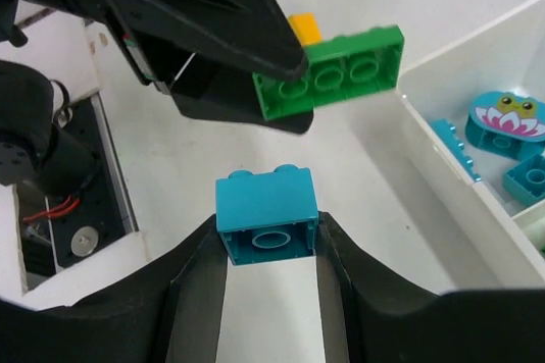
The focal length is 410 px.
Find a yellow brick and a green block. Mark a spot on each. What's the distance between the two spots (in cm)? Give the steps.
Yellow brick: at (303, 23), depth ≈ 17.5 cm
Green block: at (356, 65), depth ≈ 17.5 cm
Difference in the image plane ≈ 2.9 cm
Depth difference = 17.5 - 17.5 = 0.0 cm
Total distance = √(difference in the image plane² + depth difference²) = √(2.9² + 0.0²) = 2.9 cm
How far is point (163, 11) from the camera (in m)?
0.161
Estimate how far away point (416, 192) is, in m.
0.336
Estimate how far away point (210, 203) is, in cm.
38.1
